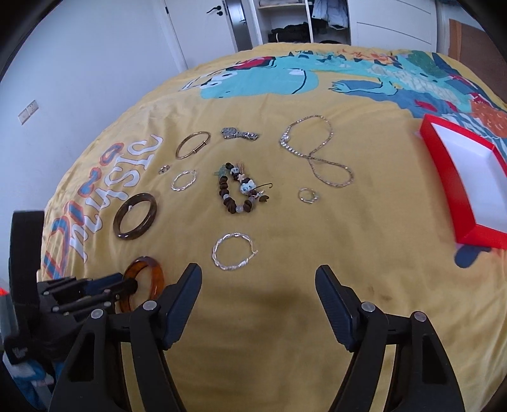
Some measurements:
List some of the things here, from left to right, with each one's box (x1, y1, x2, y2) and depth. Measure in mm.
dark brown bangle: [113, 193, 157, 240]; 203 mm
brown beaded bracelet: [216, 163, 269, 214]; 200 mm
silver hair clip: [221, 127, 259, 141]; 289 mm
silver necklace: [279, 115, 354, 188]; 250 mm

